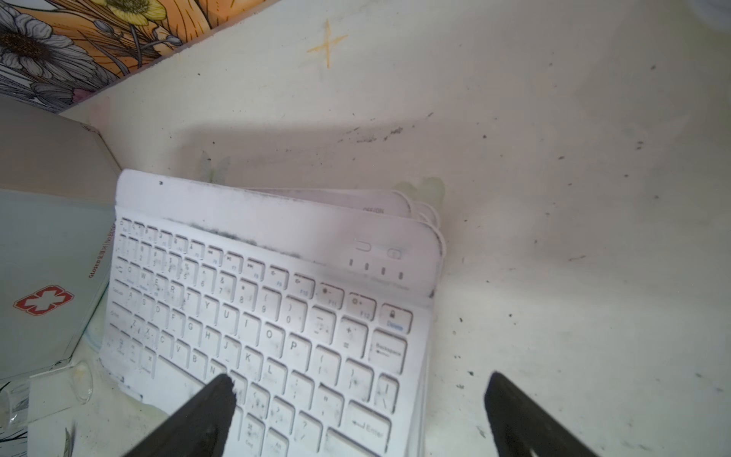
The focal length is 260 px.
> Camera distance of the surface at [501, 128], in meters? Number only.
0.147
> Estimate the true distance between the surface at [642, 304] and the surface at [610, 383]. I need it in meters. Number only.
0.039
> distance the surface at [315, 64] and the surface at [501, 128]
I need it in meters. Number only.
0.142
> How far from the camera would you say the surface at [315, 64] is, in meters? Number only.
0.197
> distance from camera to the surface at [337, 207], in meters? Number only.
0.133
